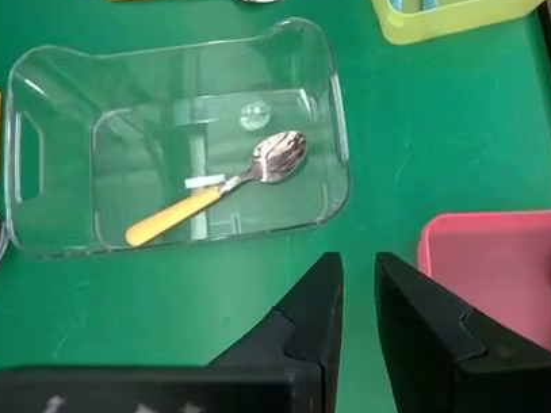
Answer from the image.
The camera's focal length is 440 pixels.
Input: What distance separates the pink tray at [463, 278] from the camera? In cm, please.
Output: Around 40.3 cm
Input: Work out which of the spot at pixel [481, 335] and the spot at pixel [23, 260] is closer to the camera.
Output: The spot at pixel [481, 335]
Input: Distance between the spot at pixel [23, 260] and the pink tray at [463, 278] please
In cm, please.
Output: Around 41.9 cm
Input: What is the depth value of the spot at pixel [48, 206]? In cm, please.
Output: Around 38.7 cm
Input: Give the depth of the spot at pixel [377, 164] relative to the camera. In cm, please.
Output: Around 43.3 cm
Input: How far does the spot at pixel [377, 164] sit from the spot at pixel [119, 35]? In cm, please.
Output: Around 30.4 cm
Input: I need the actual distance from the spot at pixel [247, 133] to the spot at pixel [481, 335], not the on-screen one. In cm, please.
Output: Around 40.2 cm
